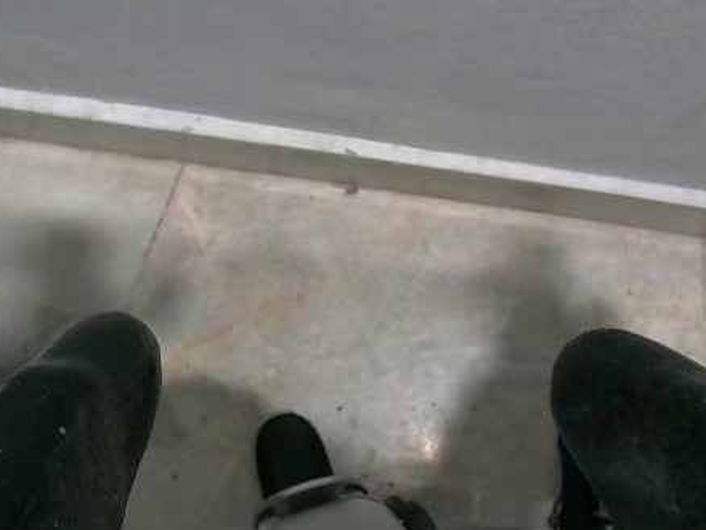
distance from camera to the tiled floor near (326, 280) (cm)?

about 64.7cm

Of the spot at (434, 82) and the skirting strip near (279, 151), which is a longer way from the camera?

the skirting strip near (279, 151)

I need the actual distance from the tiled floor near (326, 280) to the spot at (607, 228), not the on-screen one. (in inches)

about 11.6in

